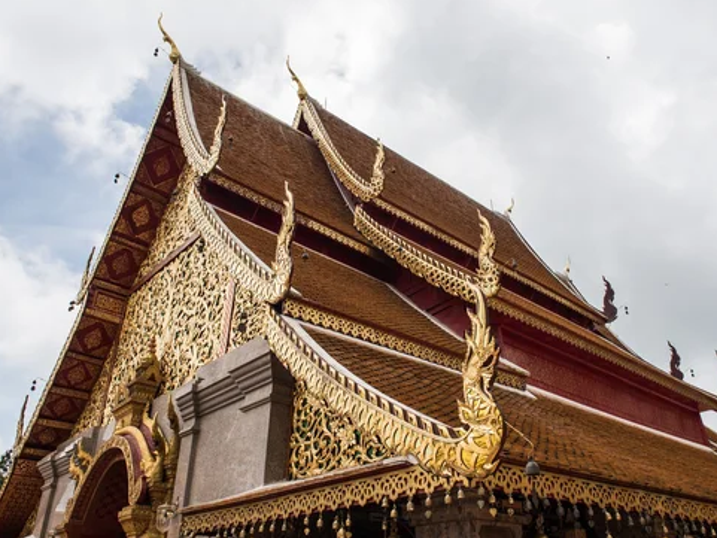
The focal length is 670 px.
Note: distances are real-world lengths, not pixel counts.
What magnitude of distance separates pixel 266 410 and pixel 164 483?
1.45 m

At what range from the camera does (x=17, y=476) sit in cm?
894

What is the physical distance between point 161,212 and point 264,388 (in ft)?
13.9

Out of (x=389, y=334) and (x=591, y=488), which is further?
(x=389, y=334)

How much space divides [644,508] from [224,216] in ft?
15.4

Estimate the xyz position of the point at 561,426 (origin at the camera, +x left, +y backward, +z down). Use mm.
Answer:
(-1411, -4635, 1100)

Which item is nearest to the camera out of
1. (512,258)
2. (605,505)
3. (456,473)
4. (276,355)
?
(456,473)

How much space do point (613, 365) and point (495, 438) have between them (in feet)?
19.0

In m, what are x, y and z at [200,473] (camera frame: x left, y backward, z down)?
(1.24, -5.35, 1.61)

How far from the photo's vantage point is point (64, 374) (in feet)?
27.5

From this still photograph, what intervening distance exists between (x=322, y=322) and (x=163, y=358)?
107 inches

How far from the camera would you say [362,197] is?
803cm

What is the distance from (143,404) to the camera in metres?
6.46

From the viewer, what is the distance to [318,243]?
24.0 ft

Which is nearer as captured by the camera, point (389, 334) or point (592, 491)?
point (592, 491)

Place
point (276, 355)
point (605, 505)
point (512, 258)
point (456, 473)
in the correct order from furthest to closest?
point (512, 258)
point (276, 355)
point (605, 505)
point (456, 473)

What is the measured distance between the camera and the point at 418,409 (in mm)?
3484

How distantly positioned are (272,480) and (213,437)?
43.4 inches

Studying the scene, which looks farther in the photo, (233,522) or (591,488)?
(233,522)

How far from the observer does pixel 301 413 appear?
4556 mm

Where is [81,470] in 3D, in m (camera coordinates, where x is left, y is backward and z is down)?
(2.72, -6.72, 1.98)

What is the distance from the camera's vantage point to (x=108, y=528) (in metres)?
6.81

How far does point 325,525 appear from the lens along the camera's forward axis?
15.1 ft
